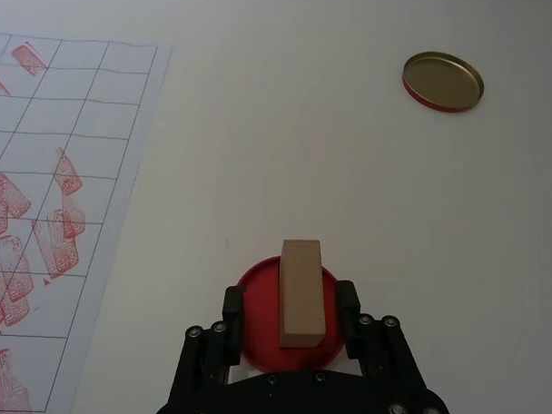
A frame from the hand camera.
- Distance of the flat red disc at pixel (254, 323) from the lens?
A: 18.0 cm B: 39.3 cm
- A
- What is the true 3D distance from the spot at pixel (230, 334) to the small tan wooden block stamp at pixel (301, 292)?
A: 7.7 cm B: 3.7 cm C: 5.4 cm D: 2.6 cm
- B
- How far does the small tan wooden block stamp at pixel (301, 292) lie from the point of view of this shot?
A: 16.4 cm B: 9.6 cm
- A
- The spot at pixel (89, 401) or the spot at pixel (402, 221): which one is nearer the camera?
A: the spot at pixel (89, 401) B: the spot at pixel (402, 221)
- A
